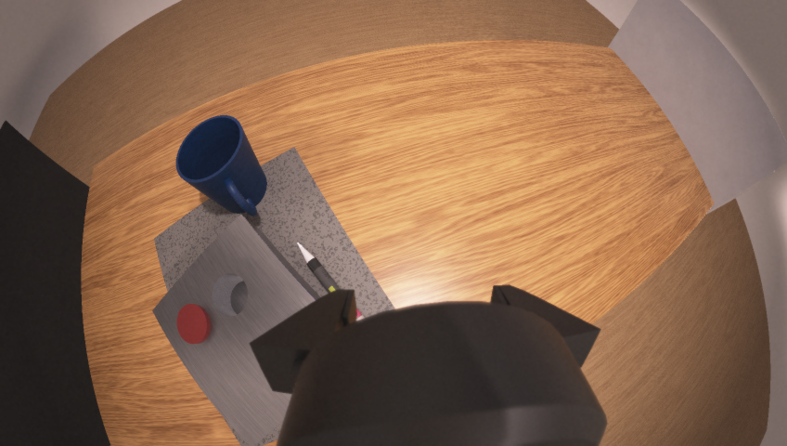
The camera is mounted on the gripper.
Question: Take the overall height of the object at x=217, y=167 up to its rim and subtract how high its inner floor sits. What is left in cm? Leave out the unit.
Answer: 11

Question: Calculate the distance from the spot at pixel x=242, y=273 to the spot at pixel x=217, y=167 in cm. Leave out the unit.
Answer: 18

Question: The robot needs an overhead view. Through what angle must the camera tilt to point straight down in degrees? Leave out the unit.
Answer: 21

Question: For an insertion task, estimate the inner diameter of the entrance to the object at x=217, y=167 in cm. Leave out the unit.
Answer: 9

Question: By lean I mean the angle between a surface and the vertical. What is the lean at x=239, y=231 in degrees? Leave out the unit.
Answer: 90

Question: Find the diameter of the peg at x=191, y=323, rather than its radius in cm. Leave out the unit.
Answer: 4

